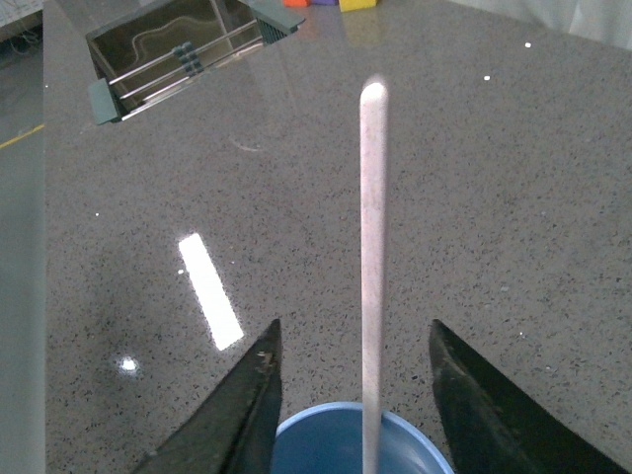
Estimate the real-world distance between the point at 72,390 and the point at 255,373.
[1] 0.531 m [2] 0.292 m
[2] 0.292 m
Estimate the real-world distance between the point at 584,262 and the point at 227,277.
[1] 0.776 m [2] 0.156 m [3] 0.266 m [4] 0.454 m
[3] 0.266 m
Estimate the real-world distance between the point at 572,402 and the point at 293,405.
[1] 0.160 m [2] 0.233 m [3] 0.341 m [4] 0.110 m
[1] 0.160 m
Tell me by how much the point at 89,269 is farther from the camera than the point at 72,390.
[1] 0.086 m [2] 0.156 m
[1] 0.086 m
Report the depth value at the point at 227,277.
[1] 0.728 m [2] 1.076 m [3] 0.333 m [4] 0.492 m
[3] 0.333 m
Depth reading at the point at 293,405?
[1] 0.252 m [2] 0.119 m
[1] 0.252 m
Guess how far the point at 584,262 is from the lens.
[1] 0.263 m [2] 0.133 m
[1] 0.263 m
